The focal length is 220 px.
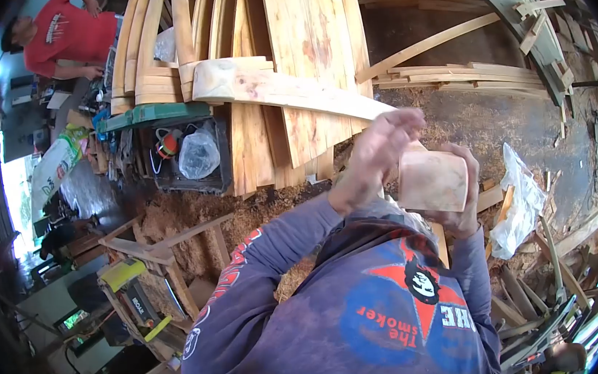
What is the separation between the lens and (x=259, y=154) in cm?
79.2

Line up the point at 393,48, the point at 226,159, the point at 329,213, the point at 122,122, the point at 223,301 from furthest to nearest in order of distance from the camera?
the point at 393,48
the point at 226,159
the point at 122,122
the point at 329,213
the point at 223,301

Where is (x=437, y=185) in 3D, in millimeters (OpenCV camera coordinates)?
(178, -3, 247)

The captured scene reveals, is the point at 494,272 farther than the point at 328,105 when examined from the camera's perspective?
Yes

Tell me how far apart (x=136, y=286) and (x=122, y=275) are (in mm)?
134

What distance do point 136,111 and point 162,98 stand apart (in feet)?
0.400

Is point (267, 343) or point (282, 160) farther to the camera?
point (282, 160)

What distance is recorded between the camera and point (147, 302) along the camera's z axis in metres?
1.182

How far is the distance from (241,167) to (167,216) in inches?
67.50

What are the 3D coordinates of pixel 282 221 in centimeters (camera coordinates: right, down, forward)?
(-2.6, 5.3, 34.3)

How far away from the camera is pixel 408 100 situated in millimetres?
1162

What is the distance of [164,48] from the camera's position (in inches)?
28.79

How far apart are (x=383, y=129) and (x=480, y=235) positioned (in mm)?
257

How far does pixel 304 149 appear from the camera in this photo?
808 mm

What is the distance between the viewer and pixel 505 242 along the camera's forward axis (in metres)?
0.852

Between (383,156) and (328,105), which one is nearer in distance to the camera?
(383,156)

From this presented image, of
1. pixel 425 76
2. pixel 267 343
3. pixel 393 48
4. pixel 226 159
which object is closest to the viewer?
pixel 267 343

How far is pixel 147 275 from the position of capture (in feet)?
3.946

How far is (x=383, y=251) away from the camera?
0.317 meters

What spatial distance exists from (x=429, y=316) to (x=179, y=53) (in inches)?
28.40

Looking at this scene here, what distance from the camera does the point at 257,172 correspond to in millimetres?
803

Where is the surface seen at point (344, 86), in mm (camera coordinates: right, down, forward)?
(198, -438, 894)

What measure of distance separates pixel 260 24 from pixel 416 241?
30.59 inches
